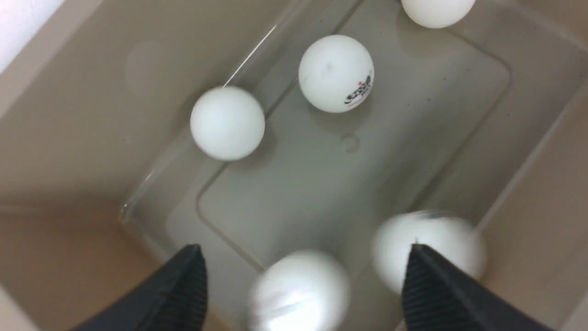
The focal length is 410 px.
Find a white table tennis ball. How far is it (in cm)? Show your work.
Position in the image: (336, 70)
Endpoints: (336, 35), (336, 112)
Size in pixels = 112 - 35 = 77 px
Physical size ≈ 3.9 cm
Depth = focal length × physical size / size in pixels = 410 × 3.9 / 77 = 20.8 cm
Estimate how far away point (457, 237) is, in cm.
18.4
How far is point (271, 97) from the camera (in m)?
0.25
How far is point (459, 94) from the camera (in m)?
0.23
